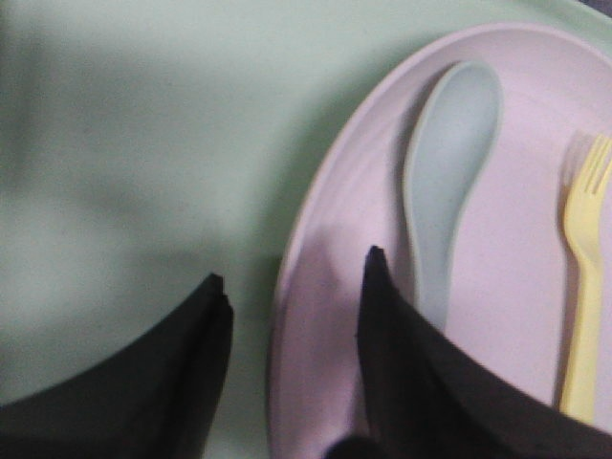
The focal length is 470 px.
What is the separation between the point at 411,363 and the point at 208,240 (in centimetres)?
7.0

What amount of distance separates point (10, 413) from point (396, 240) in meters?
0.122

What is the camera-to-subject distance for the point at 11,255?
0.114 metres

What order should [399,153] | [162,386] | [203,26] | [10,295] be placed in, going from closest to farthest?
[162,386]
[10,295]
[203,26]
[399,153]

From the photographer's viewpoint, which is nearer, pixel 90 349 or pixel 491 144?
pixel 90 349

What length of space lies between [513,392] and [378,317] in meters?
0.044

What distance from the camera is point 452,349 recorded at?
0.288ft

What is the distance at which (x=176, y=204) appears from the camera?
13.4 cm

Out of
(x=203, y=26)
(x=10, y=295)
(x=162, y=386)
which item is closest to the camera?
(x=162, y=386)

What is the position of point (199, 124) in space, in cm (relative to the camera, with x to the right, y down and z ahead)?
(-3.2, -2.5, 13.8)

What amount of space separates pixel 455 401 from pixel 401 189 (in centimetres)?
10.0

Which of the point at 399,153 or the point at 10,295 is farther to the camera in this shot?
the point at 399,153

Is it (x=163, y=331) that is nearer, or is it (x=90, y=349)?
(x=163, y=331)

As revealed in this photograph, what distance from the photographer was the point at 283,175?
150 millimetres

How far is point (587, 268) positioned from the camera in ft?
0.676

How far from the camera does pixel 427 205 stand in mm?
161

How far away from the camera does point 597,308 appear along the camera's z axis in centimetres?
20.7

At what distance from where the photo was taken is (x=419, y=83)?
0.510 feet

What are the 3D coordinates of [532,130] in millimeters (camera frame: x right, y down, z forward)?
(98, -34, 205)

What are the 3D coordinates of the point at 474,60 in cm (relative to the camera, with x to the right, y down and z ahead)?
(5.8, -5.1, 16.4)

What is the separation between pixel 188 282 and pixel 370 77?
95 mm

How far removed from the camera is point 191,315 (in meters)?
0.097

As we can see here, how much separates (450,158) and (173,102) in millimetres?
94
